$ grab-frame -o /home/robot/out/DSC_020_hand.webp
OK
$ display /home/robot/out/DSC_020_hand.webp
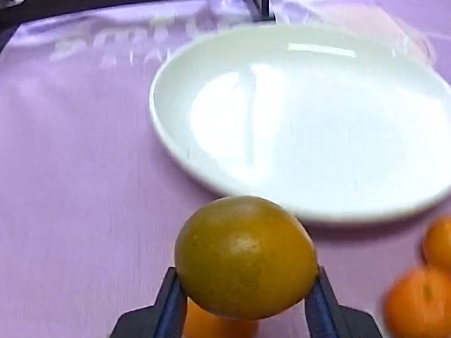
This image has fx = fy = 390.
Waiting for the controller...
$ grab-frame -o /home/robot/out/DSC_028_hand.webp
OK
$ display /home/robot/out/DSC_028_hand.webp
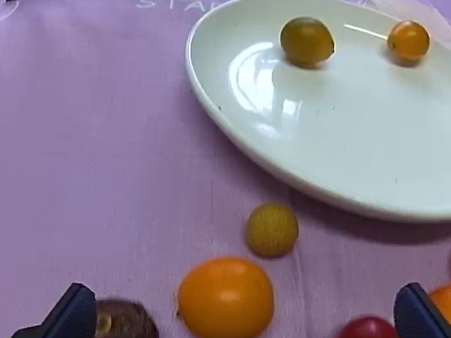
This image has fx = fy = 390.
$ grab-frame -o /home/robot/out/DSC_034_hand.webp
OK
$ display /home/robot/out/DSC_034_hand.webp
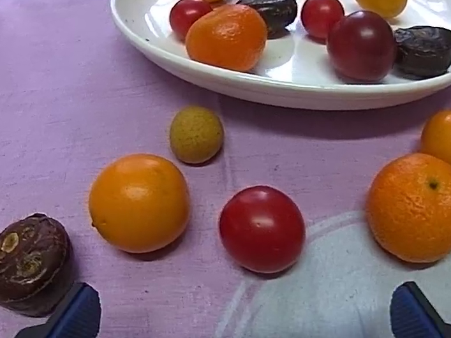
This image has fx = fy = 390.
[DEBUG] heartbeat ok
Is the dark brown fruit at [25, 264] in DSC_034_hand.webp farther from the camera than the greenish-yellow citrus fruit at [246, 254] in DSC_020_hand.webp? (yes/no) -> Yes
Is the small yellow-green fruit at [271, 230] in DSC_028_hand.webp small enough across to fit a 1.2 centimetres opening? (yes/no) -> No
